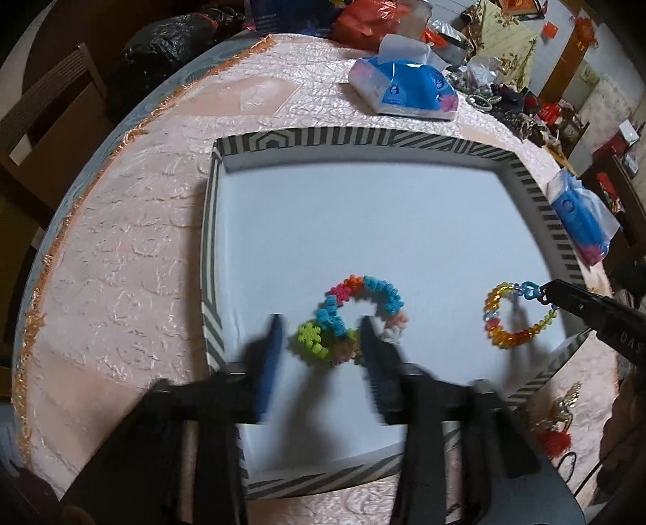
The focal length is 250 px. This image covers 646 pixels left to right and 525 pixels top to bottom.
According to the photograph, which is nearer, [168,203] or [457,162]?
[168,203]

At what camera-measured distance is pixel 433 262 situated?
0.17m

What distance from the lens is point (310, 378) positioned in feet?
0.43

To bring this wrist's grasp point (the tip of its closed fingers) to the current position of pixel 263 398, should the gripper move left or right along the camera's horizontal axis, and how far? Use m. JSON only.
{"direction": "left", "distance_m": 0.018}

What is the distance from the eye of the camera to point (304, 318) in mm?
147

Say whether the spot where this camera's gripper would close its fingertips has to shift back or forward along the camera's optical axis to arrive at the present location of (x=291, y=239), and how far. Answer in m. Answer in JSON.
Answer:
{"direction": "forward", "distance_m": 0.037}

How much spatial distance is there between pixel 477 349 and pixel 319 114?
0.897 feet

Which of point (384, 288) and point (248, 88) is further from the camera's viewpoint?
point (248, 88)

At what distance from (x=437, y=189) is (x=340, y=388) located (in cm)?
18.6

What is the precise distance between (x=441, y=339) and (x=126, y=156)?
34.6cm

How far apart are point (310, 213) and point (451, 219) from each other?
0.401 feet

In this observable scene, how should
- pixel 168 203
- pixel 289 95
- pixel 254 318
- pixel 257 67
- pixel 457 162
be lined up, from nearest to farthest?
pixel 254 318 < pixel 168 203 < pixel 457 162 < pixel 289 95 < pixel 257 67

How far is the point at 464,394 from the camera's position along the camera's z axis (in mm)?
63

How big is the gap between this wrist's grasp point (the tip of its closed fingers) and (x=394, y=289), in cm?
5.8

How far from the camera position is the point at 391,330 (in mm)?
148

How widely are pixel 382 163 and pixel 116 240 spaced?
24.2 cm

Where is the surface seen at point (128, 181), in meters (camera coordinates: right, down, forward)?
(-0.187, -0.081, 0.180)

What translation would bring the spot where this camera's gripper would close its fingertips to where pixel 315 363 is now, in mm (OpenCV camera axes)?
(-2, 22, 6)

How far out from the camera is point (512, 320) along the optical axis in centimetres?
15.9

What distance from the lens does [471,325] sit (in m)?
0.15

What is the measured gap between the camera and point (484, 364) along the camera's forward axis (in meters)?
0.14

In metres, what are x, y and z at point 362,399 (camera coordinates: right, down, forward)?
(0.025, 0.079, 0.129)

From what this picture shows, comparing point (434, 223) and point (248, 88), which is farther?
point (248, 88)

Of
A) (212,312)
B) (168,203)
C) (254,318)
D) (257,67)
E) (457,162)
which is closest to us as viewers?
(212,312)

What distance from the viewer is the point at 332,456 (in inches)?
4.44

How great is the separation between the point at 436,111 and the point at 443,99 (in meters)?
0.02

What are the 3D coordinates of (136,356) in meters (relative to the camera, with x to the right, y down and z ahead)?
(-0.121, 0.060, 0.123)
